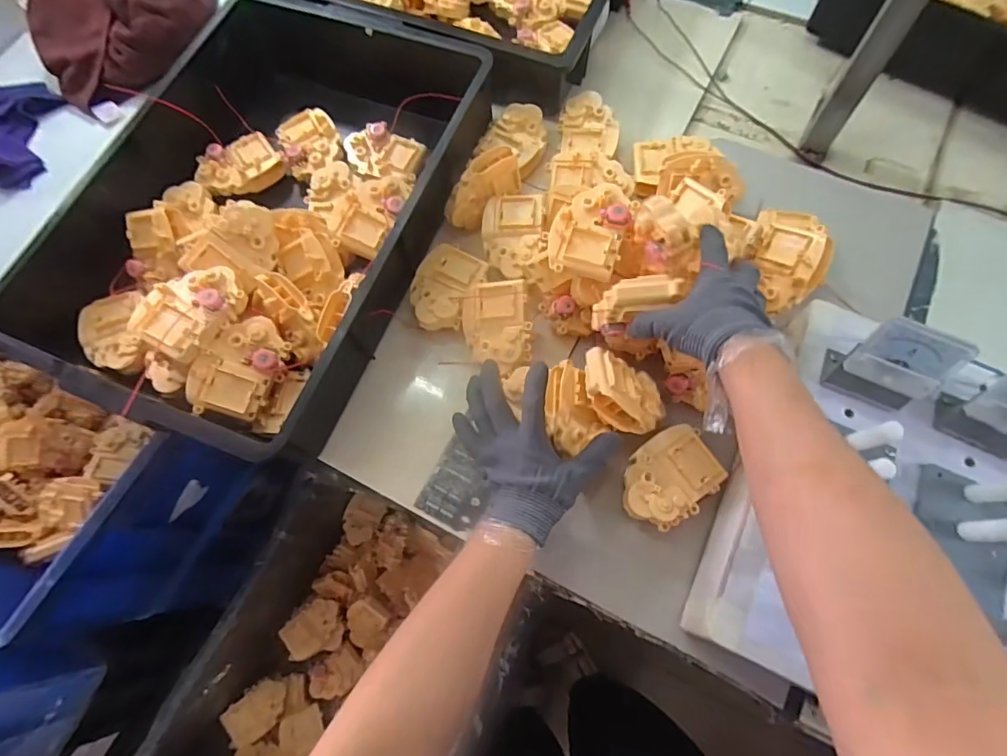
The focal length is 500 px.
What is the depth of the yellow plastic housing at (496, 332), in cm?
53.4
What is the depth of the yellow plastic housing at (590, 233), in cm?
47.7
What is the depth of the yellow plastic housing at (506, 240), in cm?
55.6
